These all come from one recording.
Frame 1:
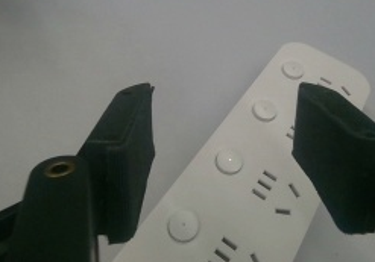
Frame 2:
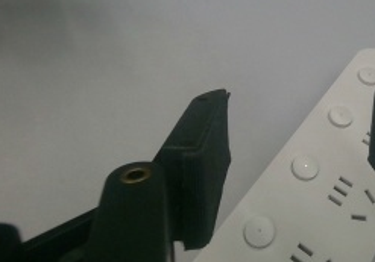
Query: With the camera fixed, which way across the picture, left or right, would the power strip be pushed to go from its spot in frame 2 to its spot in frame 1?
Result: left
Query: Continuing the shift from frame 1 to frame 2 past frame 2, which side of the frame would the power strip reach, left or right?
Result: right
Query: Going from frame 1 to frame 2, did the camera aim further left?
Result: yes
